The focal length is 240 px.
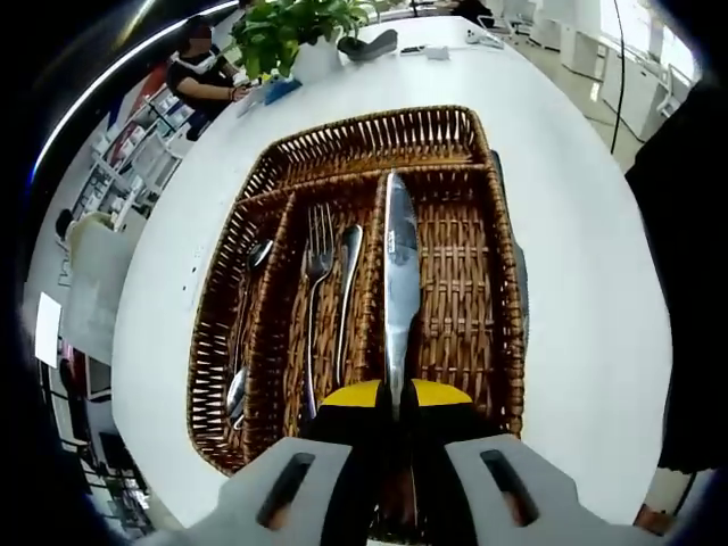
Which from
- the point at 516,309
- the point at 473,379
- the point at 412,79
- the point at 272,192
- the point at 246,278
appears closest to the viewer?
the point at 516,309

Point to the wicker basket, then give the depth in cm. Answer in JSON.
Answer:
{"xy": [375, 125], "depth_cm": 21.9}

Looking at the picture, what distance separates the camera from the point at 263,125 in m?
0.408

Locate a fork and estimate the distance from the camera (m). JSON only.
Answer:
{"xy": [316, 273], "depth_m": 0.200}

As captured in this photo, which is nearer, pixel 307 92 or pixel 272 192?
pixel 272 192

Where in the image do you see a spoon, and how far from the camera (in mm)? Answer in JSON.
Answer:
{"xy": [346, 273], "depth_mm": 193}

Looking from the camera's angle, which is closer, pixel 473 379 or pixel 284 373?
pixel 473 379

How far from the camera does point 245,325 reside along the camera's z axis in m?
0.203

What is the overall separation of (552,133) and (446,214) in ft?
0.700

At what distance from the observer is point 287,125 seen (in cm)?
36.3

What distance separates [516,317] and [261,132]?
21.83 inches

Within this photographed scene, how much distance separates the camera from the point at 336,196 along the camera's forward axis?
7.78 inches

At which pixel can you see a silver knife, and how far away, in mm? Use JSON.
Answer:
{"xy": [398, 273], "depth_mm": 126}

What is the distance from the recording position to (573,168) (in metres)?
0.187

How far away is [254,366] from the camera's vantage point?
146mm

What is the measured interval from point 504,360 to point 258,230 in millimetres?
259

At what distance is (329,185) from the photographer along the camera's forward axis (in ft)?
0.616

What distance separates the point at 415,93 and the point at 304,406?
440mm

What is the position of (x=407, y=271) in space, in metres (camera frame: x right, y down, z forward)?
(0.011, -0.005, 0.128)

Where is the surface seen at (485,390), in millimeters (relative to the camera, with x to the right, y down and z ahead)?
(66, 73, 138)

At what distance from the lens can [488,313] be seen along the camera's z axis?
0.158 m
